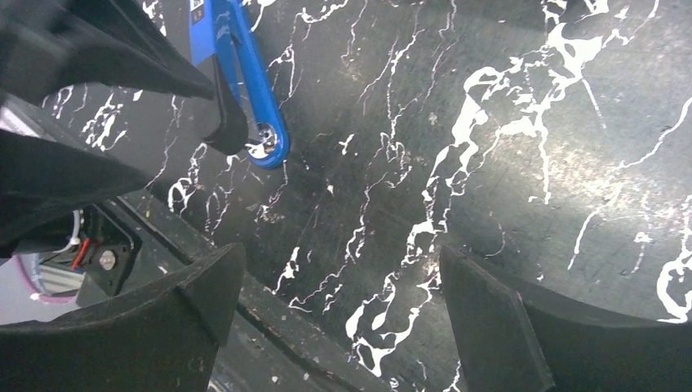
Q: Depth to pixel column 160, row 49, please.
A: 0.185 m
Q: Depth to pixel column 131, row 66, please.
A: 0.147 m
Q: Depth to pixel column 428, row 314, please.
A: 0.232 m
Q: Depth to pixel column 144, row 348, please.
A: 0.076 m
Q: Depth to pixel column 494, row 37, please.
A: 0.218 m
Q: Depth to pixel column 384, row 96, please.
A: 0.246 m
